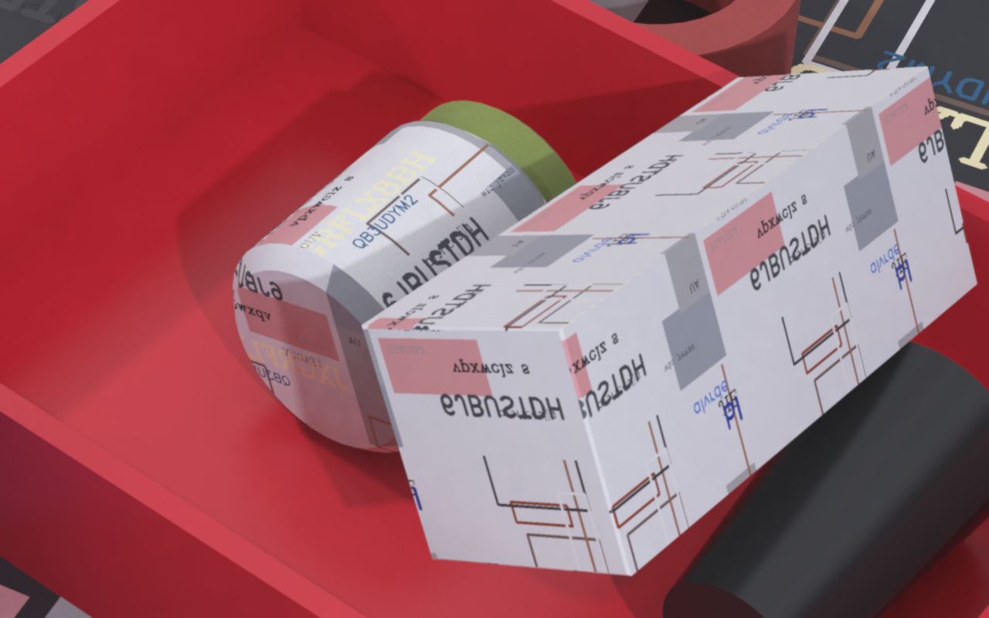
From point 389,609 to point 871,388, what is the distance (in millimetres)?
162

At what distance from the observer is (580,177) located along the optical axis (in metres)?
1.00

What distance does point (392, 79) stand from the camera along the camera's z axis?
3.406 feet

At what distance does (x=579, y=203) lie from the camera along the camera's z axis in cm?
83.0

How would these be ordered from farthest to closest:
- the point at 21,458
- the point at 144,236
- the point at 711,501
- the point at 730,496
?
the point at 144,236 > the point at 730,496 > the point at 21,458 > the point at 711,501

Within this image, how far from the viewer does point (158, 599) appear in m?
0.83

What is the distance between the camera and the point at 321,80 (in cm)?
103.7

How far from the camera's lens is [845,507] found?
82.1 cm

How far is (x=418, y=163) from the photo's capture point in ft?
2.92

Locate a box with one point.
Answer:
[671,320]

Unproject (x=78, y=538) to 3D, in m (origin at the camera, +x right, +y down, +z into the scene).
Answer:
(-0.124, 0.068, 0.840)

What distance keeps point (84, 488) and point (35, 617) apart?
6.7cm

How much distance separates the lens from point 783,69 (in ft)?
3.37

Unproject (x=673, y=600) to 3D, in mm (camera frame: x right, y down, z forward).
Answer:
(52, 85, 823)

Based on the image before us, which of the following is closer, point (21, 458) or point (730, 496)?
point (21, 458)

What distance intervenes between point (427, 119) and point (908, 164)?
16.2 centimetres

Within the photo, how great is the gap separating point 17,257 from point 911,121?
1.029 feet

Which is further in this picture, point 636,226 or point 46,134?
point 46,134
